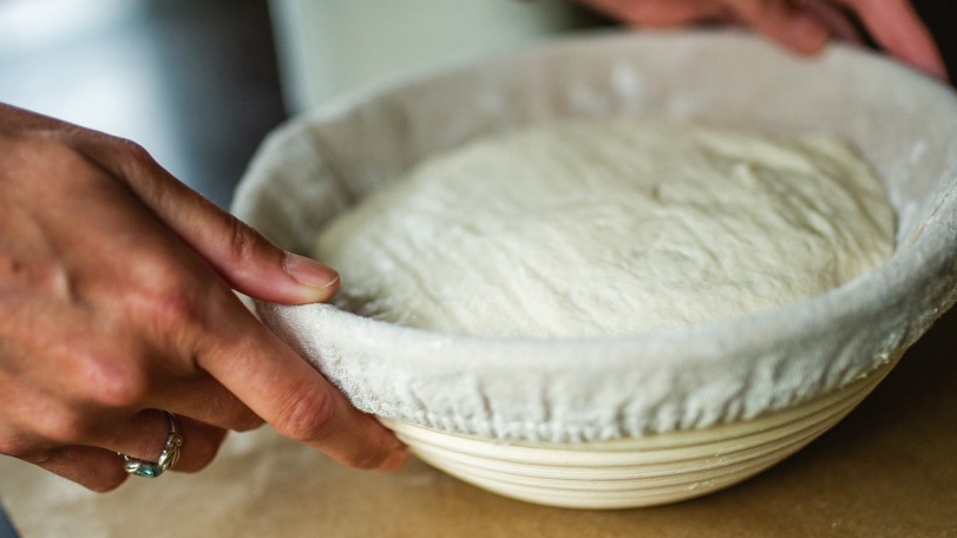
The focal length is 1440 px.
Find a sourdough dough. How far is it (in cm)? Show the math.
Location: (609, 231)
Opposite edges: (319, 254), (890, 208)
Span in pixels = √((890 - 319)² + (254 - 208)²) = 573 px
True span ≈ 18.5 cm
Depth = focal length × true span / span in pixels = 1440 × 18.5 / 573 = 46.5 cm
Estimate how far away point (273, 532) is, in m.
0.47
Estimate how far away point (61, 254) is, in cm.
37.3
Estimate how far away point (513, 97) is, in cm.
58.6
